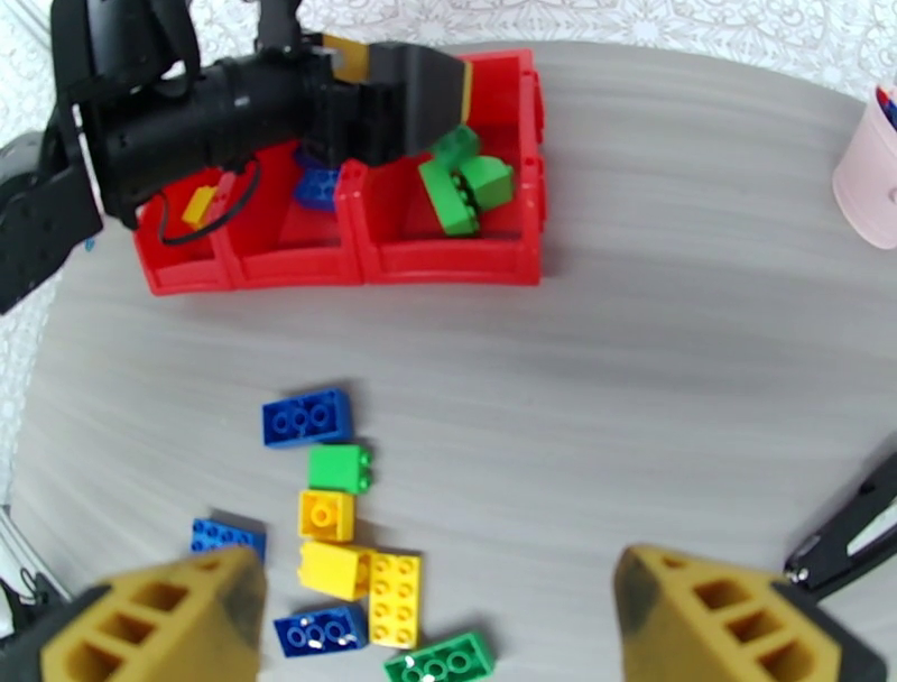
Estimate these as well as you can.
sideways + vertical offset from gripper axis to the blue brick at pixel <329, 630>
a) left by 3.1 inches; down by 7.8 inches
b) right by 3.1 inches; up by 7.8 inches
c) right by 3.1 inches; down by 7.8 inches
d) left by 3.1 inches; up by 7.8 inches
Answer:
a
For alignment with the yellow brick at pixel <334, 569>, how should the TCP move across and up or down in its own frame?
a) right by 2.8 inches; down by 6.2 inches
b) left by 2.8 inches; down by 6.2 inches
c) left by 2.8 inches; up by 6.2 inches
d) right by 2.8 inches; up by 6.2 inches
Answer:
b
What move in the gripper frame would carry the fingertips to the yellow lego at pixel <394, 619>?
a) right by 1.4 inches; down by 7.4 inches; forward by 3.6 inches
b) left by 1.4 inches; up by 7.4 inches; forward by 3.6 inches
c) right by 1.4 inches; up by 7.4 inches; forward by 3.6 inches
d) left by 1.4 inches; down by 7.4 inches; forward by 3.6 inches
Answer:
d
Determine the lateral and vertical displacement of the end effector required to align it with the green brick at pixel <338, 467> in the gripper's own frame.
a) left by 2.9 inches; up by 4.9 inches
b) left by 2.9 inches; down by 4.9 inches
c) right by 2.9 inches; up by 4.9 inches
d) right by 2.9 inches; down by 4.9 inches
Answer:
b
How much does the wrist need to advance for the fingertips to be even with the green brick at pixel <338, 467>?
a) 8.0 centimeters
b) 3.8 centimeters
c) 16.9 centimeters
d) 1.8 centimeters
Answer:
c
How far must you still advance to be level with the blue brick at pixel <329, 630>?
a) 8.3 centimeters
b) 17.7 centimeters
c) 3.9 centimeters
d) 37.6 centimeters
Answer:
a
